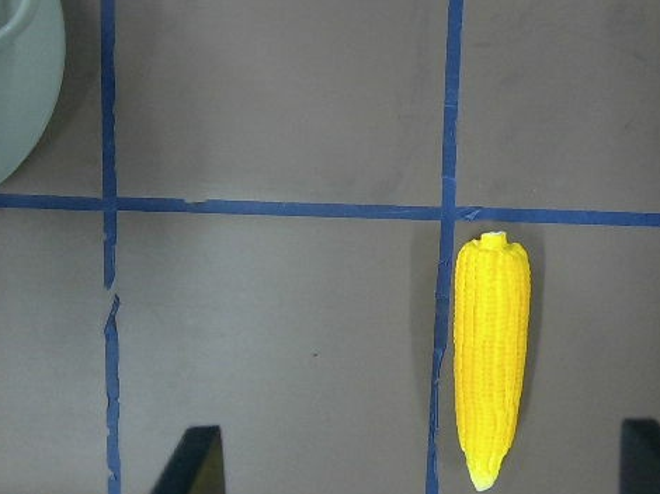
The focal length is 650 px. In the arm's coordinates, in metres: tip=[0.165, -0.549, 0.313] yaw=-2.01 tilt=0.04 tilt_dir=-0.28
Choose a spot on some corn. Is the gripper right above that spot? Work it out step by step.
Corn: pixel (493, 281)
Going straight down, the gripper lands at: (393, 256)
Error right in the image ≈ 0.065 m
Error up in the image ≈ -0.011 m
Image right, in the arm's axes = (cos(yaw), sin(yaw)) = (cos(-2.01), sin(-2.01)) = (-0.425, -0.905)
Image up, in the arm's axes = (-sin(yaw), cos(yaw)) = (0.905, -0.425)
Move = error right × image right + error up × image up = 0.065 × (-0.425, -0.905) + (-0.011) × (0.905, -0.425) = (-0.038, -0.054) m
Target = tip + move = (0.165, -0.549) + (-0.038, -0.054) = (0.127, -0.603) m
Distance to move = √((-0.038)² + (-0.054)²) = 0.066 m
Lined up (within 0.02 m)? 0.066 ≥ 0.02, so no
